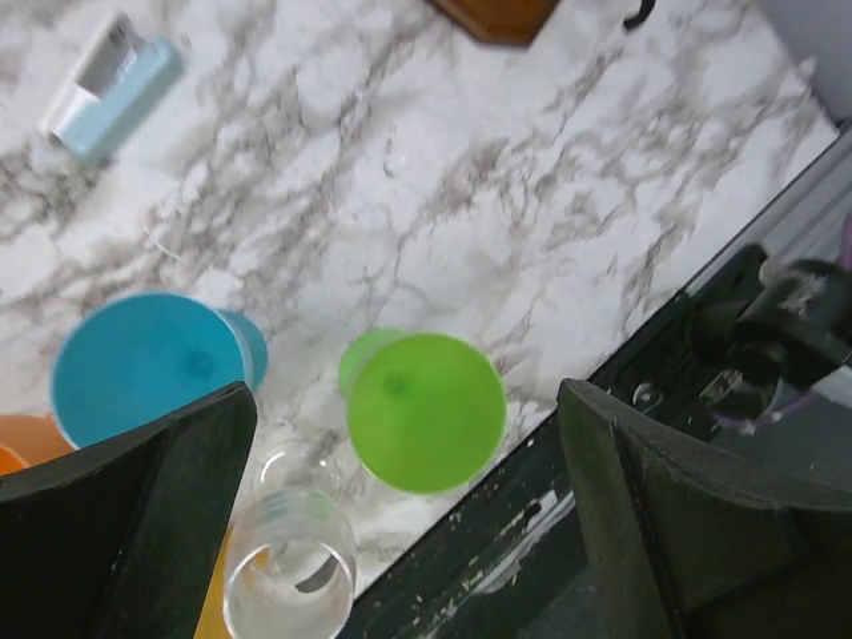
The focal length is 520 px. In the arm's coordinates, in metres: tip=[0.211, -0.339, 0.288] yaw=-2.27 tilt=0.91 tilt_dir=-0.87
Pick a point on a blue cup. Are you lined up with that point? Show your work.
Blue cup: pixel (149, 353)
Going straight down, the gripper lands at: (366, 368)
Offset right in the image ≈ -0.109 m
Offset up in the image ≈ 0.007 m
Image right, in the arm's axes = (cos(yaw), sin(yaw)) = (cos(-2.27), sin(-2.27)) = (-0.644, -0.765)
Image up, in the arm's axes = (-sin(yaw), cos(yaw)) = (0.765, -0.644)
Move = offset right × image right + offset up × image up = -0.109 × (-0.644, -0.765) + 0.007 × (0.765, -0.644) = (0.076, 0.079) m
New position = tip + move = (0.211, -0.339) + (0.076, 0.079) = (0.287, -0.260) m
Length of the move = √(0.076² + 0.079²) = 0.110 m
Lined up (within 0.02 m)? 0.110 ≥ 0.02, so no
